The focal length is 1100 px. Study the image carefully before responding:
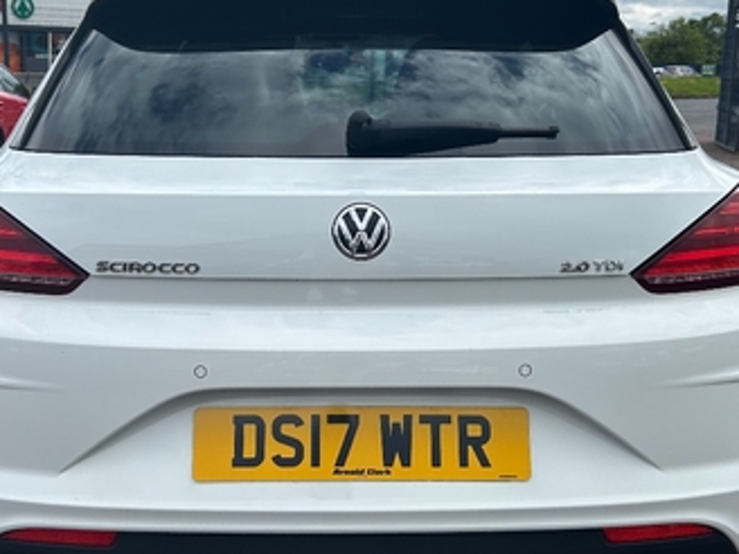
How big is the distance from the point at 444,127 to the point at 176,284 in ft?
2.09

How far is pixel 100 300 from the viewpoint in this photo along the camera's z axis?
6.83ft

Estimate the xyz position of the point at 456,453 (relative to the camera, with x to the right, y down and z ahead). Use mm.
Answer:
(161, 330, 2057)

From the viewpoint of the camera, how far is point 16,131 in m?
2.46

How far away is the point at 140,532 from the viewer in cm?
203

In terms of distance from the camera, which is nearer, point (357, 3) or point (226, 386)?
point (226, 386)

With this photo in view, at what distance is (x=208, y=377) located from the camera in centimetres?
202

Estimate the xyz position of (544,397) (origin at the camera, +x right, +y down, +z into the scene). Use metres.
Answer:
(0.33, 0.23, 2.07)

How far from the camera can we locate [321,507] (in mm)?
2013

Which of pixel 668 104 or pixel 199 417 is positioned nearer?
pixel 199 417

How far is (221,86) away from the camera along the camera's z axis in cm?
233

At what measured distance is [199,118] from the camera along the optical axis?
2272 mm

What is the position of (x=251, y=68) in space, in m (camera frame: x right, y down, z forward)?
(-0.26, -0.45, 2.37)

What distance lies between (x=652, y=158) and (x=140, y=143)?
1.06m

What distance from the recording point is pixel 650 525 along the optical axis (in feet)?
6.88

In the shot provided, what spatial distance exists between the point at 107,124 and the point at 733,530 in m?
1.51

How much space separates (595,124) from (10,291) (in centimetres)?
125

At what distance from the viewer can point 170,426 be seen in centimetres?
204

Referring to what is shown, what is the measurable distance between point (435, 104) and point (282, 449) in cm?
79

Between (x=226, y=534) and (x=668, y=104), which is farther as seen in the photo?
(x=668, y=104)

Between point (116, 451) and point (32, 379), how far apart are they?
8.1 inches
